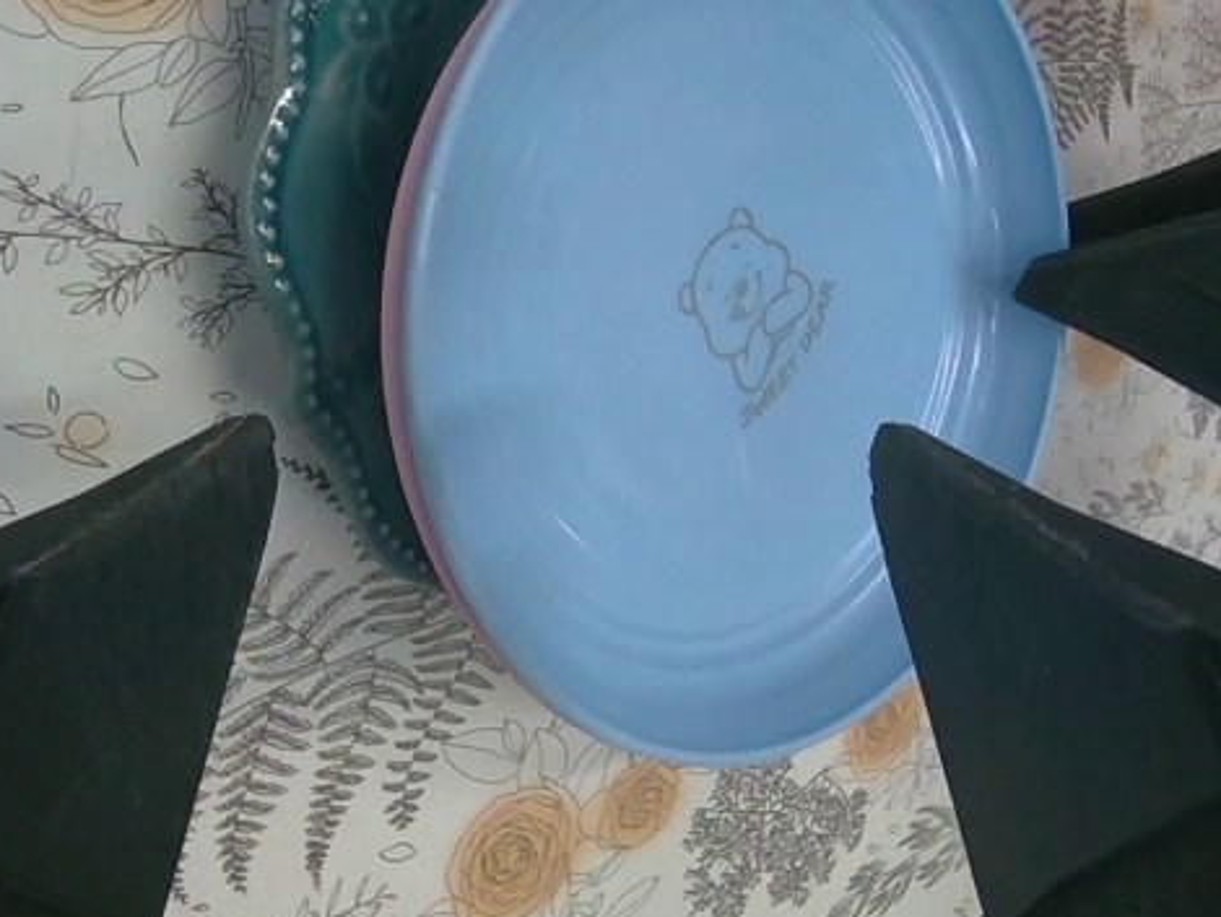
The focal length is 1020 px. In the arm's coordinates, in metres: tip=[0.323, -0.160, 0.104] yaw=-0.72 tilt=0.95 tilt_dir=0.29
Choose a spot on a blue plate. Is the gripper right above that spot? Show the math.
Blue plate: at (741, 183)
Where the gripper would land: (435, 399)
Error right in the image ≈ 0.088 m
Error up in the image ≈ 0.040 m
Image right, in the arm's axes = (cos(yaw), sin(yaw)) = (cos(-0.72), sin(-0.72)) = (0.752, -0.659)
Image up, in the arm's axes = (-sin(yaw), cos(yaw)) = (0.659, 0.752)
Move = error right * image right + error up * image up = 0.088 * (0.752, -0.659) + 0.040 * (0.659, 0.752) = (0.093, -0.028) m
Target = tip + move = (0.323, -0.160) + (0.093, -0.028) = (0.416, -0.188) m
Distance to move = sqrt(0.093^2 + (-0.028)^2) = 0.097 m
Lined up (within 0.02 m)? 0.097 >= 0.02, so no
